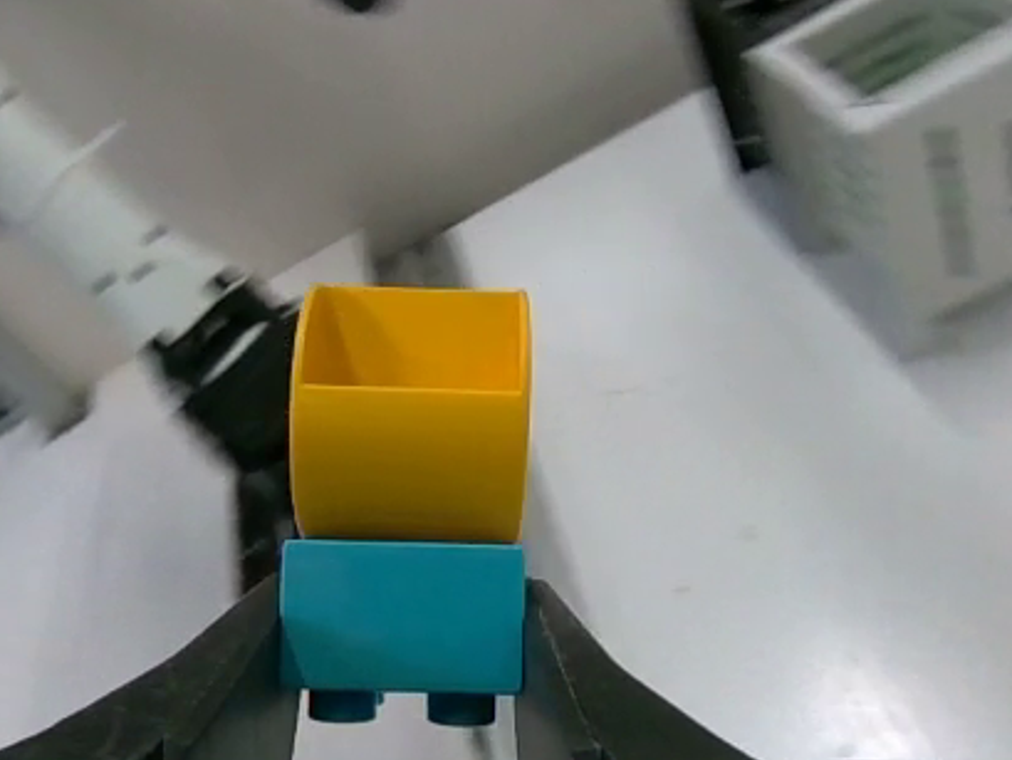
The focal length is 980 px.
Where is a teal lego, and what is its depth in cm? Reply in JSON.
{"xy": [382, 617], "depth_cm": 12.5}
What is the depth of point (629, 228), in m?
0.64
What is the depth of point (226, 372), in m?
0.48
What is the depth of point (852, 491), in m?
0.43
